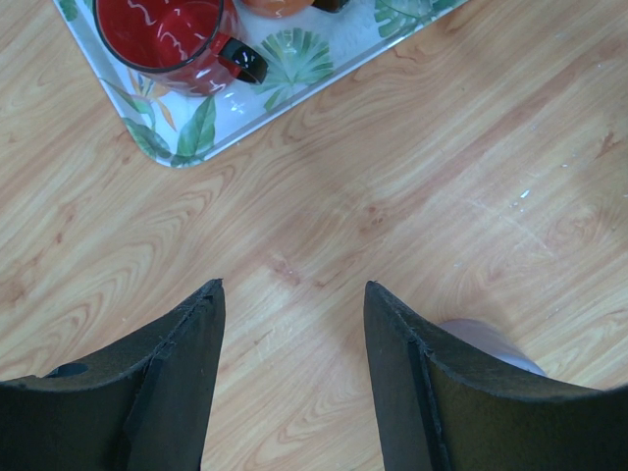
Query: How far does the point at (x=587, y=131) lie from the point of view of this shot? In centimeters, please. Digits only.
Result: 35.0
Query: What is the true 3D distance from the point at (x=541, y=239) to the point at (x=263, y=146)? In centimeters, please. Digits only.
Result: 24.5
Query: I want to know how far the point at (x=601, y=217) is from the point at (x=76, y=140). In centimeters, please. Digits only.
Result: 45.5
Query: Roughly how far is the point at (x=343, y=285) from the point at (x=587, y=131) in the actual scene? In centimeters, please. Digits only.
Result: 23.4
